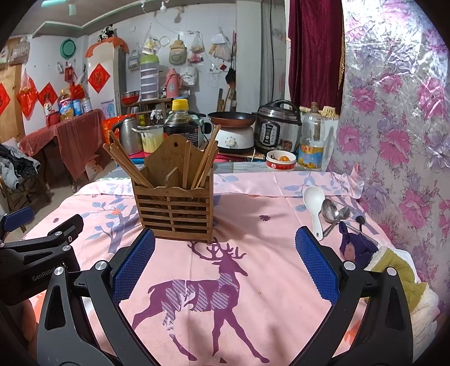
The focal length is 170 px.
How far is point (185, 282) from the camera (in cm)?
23.2
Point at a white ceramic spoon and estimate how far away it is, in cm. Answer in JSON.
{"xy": [313, 194], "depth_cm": 43.7}
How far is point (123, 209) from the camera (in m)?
0.405
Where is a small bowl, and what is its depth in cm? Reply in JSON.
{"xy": [275, 164], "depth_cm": 61.8}
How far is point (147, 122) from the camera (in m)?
1.879
